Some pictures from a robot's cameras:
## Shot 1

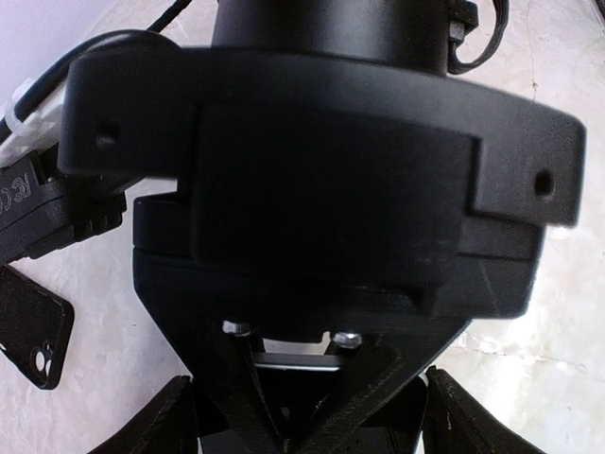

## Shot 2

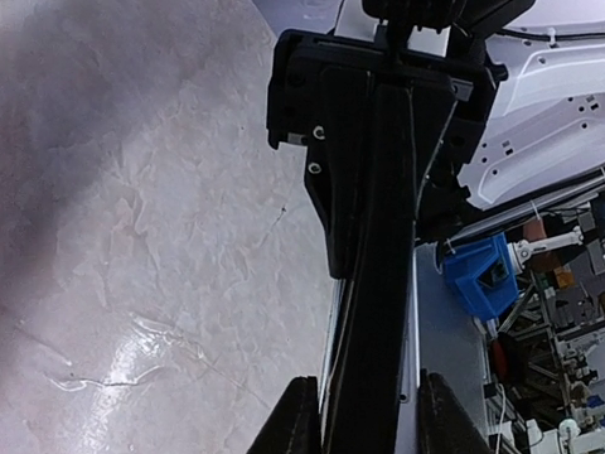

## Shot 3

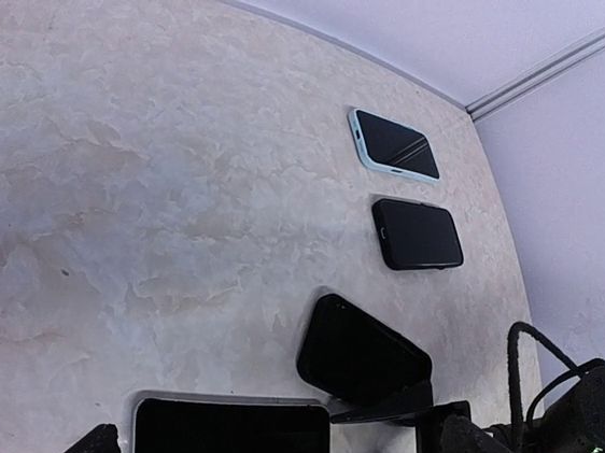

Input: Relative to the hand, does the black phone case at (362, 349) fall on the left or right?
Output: Right
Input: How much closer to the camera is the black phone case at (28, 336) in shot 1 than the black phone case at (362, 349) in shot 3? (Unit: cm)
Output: 10.9 cm
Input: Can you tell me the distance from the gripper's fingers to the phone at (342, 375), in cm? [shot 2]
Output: 2.2 cm
